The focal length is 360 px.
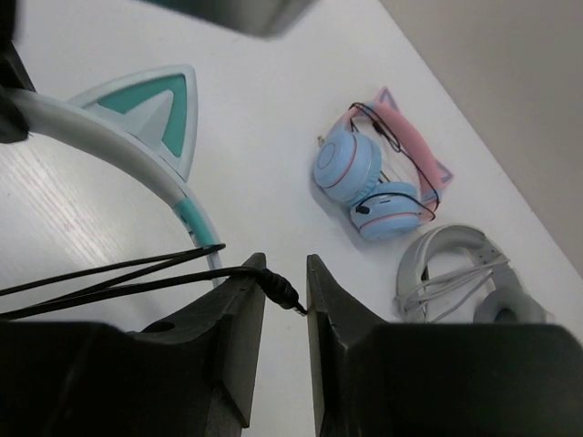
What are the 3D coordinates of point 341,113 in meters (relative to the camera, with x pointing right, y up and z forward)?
(0.058, 0.142, 0.495)

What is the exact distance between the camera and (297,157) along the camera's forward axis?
1.444ft

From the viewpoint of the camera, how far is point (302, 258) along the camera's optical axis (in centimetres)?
40.3

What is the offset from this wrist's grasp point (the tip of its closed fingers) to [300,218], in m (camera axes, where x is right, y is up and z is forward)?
(0.007, 0.017, 0.267)

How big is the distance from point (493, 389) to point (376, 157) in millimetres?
379

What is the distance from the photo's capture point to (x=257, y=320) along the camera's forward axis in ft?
0.44

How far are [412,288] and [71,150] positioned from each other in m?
0.38

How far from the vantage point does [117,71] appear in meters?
0.37

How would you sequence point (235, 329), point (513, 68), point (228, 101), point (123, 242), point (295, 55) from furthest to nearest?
point (513, 68) → point (295, 55) → point (228, 101) → point (123, 242) → point (235, 329)

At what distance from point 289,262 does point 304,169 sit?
11.8 cm

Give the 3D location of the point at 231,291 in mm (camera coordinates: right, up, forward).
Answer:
(-19, -21, 99)

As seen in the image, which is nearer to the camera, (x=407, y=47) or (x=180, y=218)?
(x=180, y=218)

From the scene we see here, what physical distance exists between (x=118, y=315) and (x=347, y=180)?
0.836 feet

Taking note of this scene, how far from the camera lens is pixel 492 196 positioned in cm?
60.0

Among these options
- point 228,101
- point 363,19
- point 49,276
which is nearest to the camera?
point 49,276

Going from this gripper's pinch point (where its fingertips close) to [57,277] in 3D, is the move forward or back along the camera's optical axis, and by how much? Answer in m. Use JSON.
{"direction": "forward", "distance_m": 0.145}

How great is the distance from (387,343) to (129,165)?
0.436 feet

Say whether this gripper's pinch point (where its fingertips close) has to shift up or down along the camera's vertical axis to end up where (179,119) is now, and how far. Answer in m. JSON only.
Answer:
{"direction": "up", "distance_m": 0.059}

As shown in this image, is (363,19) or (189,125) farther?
(363,19)

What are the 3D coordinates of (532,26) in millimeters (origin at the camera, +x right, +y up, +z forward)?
(326, 265, 495)

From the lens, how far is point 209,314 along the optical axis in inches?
3.26

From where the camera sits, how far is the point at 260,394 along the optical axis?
0.34m

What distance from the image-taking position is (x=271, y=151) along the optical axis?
425 mm

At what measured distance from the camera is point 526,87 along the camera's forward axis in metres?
0.54

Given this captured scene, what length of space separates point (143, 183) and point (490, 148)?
2.113 ft

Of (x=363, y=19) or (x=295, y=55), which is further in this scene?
(x=363, y=19)

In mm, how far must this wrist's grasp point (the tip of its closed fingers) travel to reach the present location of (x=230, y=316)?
66
